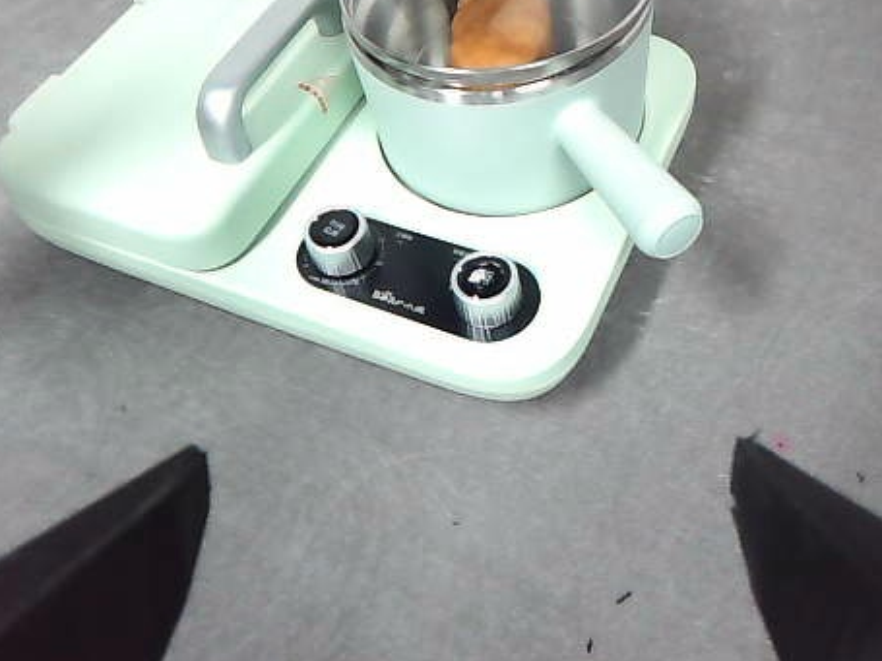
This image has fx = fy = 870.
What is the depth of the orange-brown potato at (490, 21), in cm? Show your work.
Physical size: about 5.0 cm
Edges: (452, 21), (551, 21)
Size in pixels = 551 - 452 = 99 px
Depth = focal length * physical size / size in pixels = 870 * 5.0 / 99 = 43.9 cm
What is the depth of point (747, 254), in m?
0.49
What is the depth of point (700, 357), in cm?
45.7
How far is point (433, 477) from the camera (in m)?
0.44
